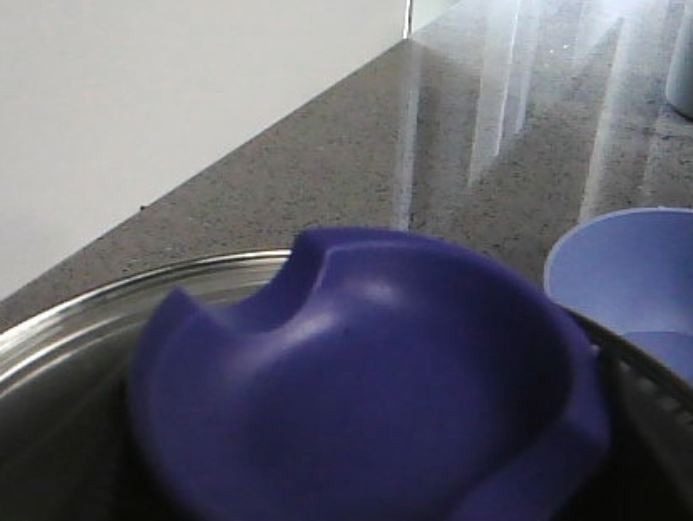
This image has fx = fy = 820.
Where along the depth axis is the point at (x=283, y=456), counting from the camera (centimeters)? ~9.7 centimeters
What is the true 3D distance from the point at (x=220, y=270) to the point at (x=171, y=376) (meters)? ~0.106 meters
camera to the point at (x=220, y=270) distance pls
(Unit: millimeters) ~201 millimeters
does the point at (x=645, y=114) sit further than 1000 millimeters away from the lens No
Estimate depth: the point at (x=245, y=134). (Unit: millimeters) ~552 millimeters
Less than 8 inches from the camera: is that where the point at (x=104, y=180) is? No
